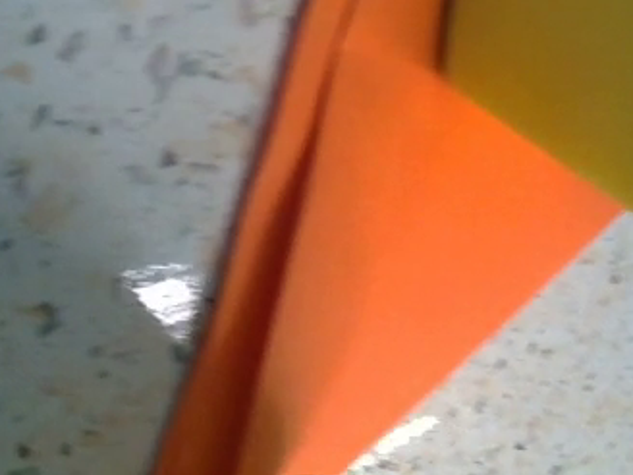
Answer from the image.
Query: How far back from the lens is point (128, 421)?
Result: That's 8.5 cm.
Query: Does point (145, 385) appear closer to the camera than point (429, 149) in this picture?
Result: Yep.
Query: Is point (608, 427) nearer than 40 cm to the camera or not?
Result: Yep.
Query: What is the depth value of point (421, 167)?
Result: 10.6 cm from the camera.
